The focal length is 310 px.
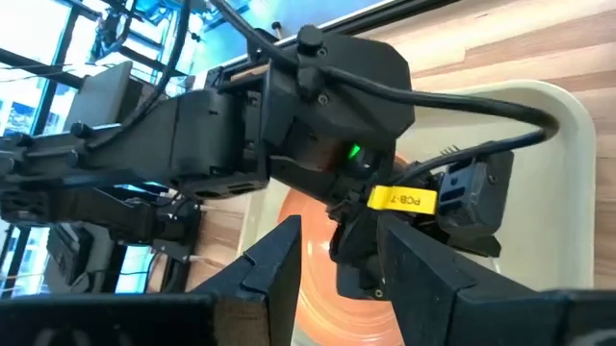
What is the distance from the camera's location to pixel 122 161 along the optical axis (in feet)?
0.762

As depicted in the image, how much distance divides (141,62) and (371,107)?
118.93 inches

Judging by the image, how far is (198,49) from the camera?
3.257m

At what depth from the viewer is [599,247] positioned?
257mm

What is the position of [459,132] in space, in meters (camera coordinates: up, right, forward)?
(0.048, 0.166, 0.353)

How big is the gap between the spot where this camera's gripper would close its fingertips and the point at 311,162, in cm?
8.8

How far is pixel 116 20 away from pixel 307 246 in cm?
246.3

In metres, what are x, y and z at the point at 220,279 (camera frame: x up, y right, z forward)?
(-0.021, -0.018, 0.062)

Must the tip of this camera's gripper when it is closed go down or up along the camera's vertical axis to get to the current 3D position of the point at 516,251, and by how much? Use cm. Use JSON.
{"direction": "down", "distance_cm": 5.4}

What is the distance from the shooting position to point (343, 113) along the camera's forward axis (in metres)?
0.164

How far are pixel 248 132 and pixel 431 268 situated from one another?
6.23 inches

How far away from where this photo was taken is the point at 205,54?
3.121 metres

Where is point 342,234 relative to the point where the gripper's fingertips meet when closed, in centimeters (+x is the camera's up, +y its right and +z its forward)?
(-2.6, 1.1, 12.0)

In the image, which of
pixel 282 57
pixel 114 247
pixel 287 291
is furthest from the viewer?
pixel 114 247

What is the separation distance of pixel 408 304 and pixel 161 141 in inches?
7.87

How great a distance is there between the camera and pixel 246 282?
0.061 m

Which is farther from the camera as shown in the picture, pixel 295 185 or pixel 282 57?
pixel 295 185

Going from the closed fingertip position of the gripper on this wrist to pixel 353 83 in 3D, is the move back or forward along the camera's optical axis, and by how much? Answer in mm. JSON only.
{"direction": "forward", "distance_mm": 51}

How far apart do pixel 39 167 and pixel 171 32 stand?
360.6 centimetres

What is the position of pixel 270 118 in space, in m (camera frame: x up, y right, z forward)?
(0.031, -0.023, 0.172)

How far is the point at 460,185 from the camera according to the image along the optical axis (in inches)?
7.25

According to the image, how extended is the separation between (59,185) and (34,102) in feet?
11.601

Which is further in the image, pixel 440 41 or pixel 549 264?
pixel 440 41

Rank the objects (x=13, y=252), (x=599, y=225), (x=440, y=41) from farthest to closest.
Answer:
(x=13, y=252) → (x=440, y=41) → (x=599, y=225)

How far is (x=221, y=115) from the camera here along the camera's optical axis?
7.98 inches

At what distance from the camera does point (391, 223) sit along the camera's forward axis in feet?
0.317
